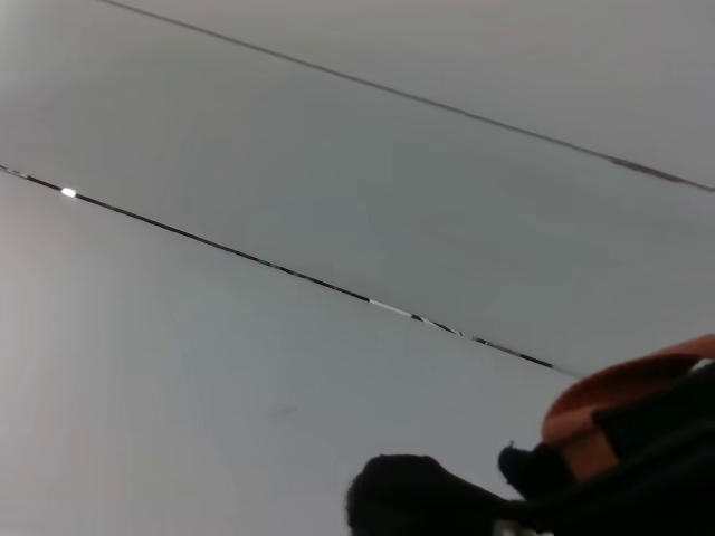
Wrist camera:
Question: Let me check the distance from the surface at (x=232, y=395) to the surface at (x=76, y=467).
Answer: 19.4 cm.

Question: From the camera's point of view, which is nearer: the surface at (x=361, y=58) or the surface at (x=76, y=467)?
Answer: The surface at (x=361, y=58).

Question: I'd like to know which is nearer the camera: the surface at (x=349, y=53) or the surface at (x=232, y=395).
Answer: The surface at (x=349, y=53).

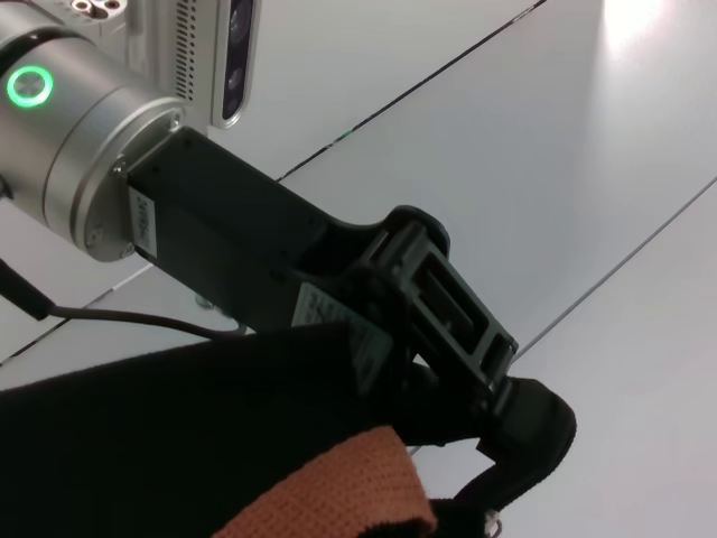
Question: Let me check the distance from the surface at (x=484, y=380) to the surface at (x=624, y=398).
Answer: 39.9 cm.

Question: From the camera's point of view, which is nearer: the surface at (x=137, y=331) or the surface at (x=624, y=398)?
Answer: The surface at (x=624, y=398).

Question: I'd like to know which is nearer the camera: the surface at (x=484, y=380) or the surface at (x=466, y=267).
Answer: The surface at (x=484, y=380).

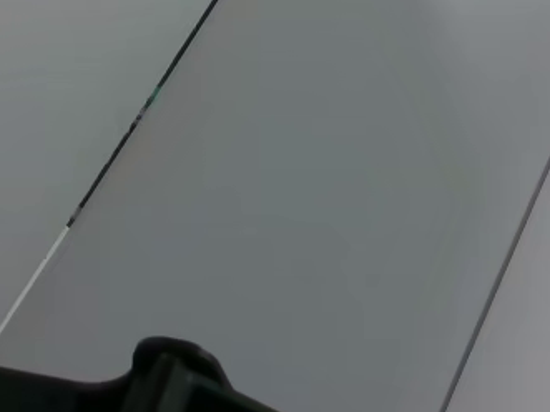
Question: Let me check the distance from the surface at (x=341, y=243) to the surface at (x=221, y=218).
Answer: 12.2 cm.

